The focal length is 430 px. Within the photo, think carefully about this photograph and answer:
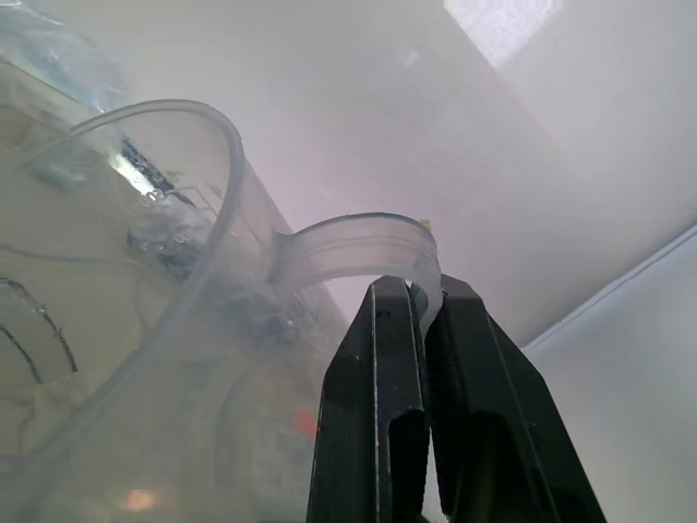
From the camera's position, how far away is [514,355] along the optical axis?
0.071 metres

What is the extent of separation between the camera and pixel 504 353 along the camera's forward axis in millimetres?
71

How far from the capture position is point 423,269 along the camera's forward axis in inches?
3.26

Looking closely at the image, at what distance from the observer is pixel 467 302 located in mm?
80

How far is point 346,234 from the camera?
0.284 ft

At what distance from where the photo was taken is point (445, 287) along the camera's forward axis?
83mm

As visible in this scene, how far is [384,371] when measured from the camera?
0.066 m

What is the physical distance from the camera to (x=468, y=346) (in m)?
0.071

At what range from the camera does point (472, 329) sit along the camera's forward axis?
7.4 cm
